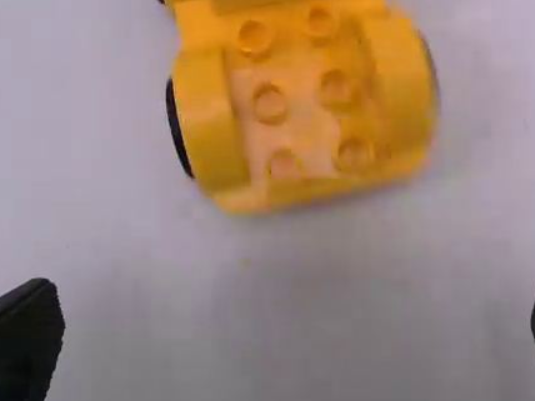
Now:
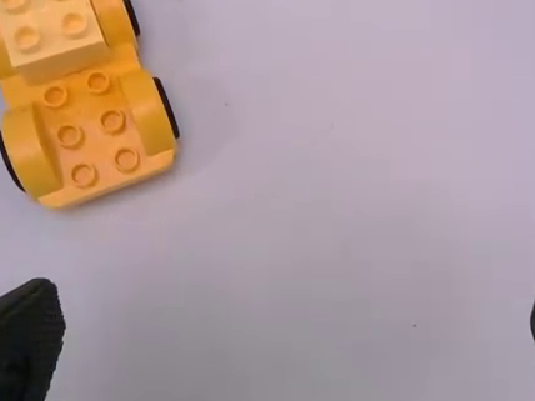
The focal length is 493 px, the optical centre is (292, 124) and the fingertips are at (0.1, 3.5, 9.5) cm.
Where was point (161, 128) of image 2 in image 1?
[416, 106]
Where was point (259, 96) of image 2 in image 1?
out of view
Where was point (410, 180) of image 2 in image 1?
out of view
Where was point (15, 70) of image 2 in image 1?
out of view
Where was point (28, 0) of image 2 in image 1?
out of view
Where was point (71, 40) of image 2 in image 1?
out of view
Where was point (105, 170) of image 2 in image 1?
[316, 164]
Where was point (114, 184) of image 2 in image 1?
[327, 187]
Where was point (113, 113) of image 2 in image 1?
[338, 73]
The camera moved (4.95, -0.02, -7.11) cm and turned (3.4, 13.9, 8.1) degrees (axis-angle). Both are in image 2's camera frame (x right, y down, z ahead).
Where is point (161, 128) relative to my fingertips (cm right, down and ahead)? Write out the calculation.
In image 1: (416, 106)
Lens distortion: small
Corrected for the turn = (416, 106) rotated by (-3.4, -13.9, -8.1) degrees = (293, 127)
Disparity in x = 293 − 161 = 132 px
Pixels from centre = 293 − 292 = 1 px
Depth = (focal length × move right − pixels from centre × move ahead) / disparity = (493 × 4.95 − 1 × (-7.11)) / 132 = (2440.35 − (-7.11)) / 132 = 2447.46 / 132 = 18.5 cm
Right of the camera = (x − centre x) × depth / focal length = (161 − 292) × 18.5 / 493 = -4.9 cm
Down from the camera = (y − centre y) × depth / focal length = (128 − 124) × 18.5 / 493 = 0.2 cm
Offset = (right, down, depth) − fingertips = (-4.9, 0.2, 18.5) − (0.1, 3.5, 9.5) = (-5.0, -3.3, 9.0) cm
Would the fingertips close on that exact spot? no
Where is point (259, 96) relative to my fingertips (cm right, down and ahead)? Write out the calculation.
In image 1: out of view, so can't triangulate
Depth ≈ 22.2 cm
Right of the camera = (x − centre x) × depth / focal length = (259 − 292) × 22.2 / 493 = -1.5 cm
Down from the camera = (y − centre y) × depth / focal length = (96 − 124) × 22.2 / 493 = -1.3 cm
Offset = (right, down, depth) − fingertips = (-1.5, -1.3, 22.2) − (0.1, 3.5, 9.5) = (-1.6, -4.8, 12.7) cm
Would the fingertips close on that exact spot? no
